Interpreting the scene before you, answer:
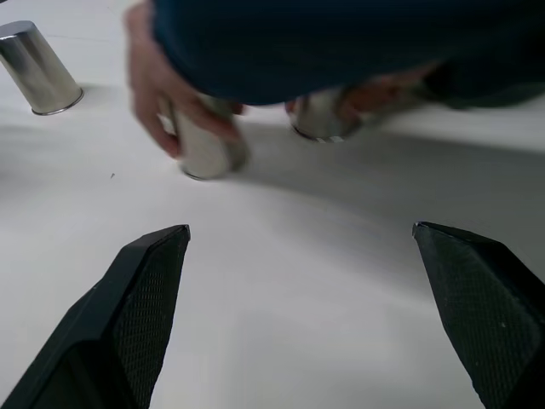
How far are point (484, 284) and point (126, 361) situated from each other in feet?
0.241

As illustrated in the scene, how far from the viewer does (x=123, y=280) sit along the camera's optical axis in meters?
0.067

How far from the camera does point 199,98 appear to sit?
0.212 metres

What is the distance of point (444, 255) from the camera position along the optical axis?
0.286 ft

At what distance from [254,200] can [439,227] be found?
163 millimetres

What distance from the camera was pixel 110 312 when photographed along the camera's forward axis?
0.197ft

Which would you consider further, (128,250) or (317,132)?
(317,132)

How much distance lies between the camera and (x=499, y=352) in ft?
0.215

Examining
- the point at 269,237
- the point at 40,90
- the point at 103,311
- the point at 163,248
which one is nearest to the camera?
the point at 103,311

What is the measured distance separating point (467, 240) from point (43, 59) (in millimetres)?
419

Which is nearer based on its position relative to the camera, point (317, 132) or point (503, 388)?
point (503, 388)

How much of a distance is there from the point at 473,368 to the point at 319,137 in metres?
0.228

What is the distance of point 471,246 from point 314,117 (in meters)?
0.207

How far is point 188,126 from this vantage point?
236 millimetres

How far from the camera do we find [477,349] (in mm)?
73

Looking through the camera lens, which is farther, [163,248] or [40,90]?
[40,90]

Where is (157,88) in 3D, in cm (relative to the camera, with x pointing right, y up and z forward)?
(-7.1, 7.5, 21.7)

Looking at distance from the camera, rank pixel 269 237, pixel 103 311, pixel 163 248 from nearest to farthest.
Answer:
pixel 103 311
pixel 163 248
pixel 269 237

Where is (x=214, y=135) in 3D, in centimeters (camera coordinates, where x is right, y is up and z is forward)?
(-3.9, 4.9, 24.2)

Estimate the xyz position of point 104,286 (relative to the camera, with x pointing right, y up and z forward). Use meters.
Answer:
(-0.032, -0.016, 0.066)

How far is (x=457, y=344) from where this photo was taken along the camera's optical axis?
0.080 metres

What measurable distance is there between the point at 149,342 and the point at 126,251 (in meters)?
0.020

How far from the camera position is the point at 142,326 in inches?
2.66
